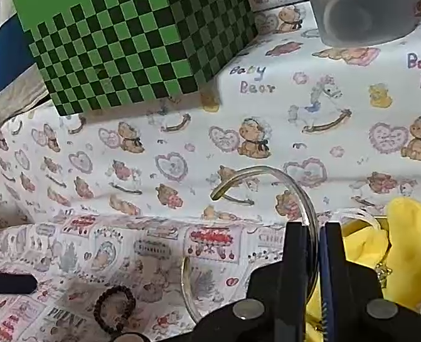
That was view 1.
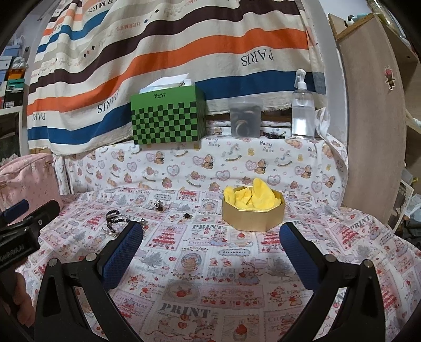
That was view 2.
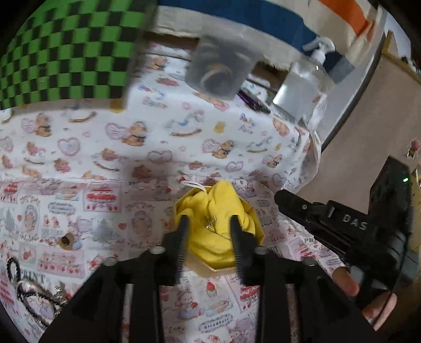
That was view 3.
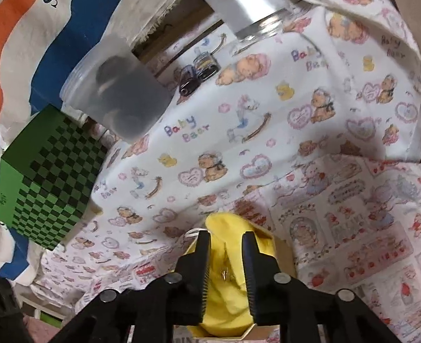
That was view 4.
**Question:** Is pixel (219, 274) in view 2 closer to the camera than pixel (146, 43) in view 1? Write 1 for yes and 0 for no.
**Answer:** 1

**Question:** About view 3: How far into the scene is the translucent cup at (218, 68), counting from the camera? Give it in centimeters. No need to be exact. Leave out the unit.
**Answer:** 17

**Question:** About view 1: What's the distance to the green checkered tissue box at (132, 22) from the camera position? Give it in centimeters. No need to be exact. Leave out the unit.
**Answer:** 27

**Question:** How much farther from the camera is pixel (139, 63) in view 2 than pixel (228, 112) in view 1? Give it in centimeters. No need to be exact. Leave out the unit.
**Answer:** 6

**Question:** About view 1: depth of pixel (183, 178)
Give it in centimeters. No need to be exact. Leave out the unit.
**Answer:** 38

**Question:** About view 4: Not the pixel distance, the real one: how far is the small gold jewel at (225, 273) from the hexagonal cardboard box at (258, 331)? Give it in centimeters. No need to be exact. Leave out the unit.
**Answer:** 8

